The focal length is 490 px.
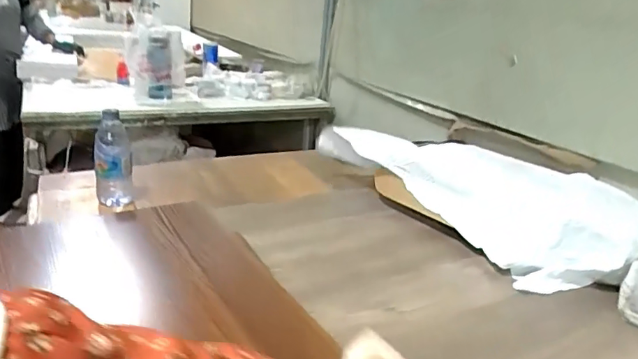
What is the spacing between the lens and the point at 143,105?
185.1 centimetres

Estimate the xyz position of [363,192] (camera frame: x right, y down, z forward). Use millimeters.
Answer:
(104, 30, 1145)

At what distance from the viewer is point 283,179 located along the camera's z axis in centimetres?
118.9

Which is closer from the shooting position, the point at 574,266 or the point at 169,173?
the point at 574,266

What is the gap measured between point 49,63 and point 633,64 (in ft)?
6.90

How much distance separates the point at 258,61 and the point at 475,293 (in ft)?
5.81

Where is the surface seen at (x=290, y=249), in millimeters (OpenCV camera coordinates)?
(-51, 125, 869)

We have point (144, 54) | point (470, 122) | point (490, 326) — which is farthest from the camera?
point (144, 54)

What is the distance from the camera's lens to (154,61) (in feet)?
5.58

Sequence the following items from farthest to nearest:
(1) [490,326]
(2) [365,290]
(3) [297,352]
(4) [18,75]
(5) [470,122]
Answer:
(4) [18,75] → (5) [470,122] → (2) [365,290] → (1) [490,326] → (3) [297,352]

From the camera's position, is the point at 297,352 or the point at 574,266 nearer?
the point at 297,352

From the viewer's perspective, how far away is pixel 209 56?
2.21m

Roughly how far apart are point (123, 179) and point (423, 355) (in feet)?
2.13

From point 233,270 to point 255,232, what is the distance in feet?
0.78

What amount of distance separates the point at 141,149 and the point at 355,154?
1.21 metres

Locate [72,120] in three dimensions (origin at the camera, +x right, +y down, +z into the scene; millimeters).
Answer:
(-742, -177, 1469)

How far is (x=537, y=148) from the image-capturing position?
120.2 centimetres

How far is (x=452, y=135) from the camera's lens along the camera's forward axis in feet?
4.85

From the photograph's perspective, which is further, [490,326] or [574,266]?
[574,266]

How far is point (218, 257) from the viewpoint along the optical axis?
2.350ft

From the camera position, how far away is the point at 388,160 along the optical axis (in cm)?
123.8

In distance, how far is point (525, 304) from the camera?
2.499 feet

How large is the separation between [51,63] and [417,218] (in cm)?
171.6
